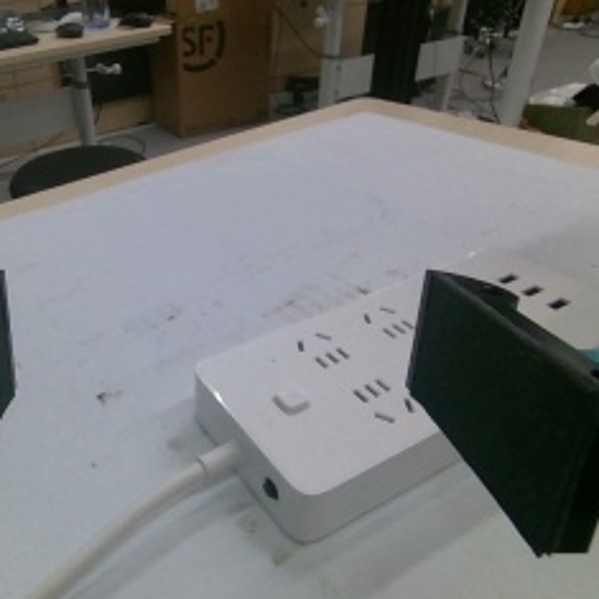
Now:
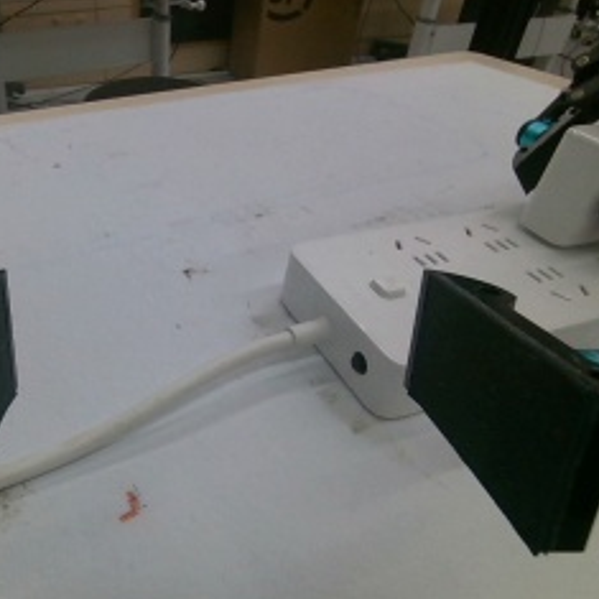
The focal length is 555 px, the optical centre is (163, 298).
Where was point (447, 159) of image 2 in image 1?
[349, 223]
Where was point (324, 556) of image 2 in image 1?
out of view
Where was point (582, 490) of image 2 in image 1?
on the gripper
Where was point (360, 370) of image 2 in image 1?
[273, 496]
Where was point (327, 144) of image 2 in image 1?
[235, 223]
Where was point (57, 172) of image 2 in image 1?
out of view
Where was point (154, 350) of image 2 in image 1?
[69, 498]
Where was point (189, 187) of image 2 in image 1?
[101, 294]
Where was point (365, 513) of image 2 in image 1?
out of view
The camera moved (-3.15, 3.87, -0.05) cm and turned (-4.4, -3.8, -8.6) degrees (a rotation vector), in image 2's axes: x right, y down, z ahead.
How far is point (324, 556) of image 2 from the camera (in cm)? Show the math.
Match in image 1: out of view, so can't triangulate
Depth ≈ 17.5 cm
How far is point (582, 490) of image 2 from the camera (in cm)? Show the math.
Match in image 1: it moves with the camera, so can't triangulate
Depth ≈ 6.8 cm
